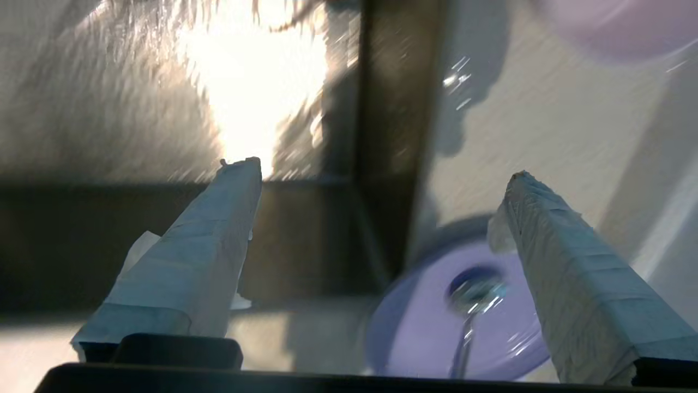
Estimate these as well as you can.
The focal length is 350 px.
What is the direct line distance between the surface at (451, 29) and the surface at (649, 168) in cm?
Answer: 20.5
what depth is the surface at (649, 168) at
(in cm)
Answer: 27.3
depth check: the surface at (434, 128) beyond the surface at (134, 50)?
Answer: No
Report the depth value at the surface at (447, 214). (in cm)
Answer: 25.8
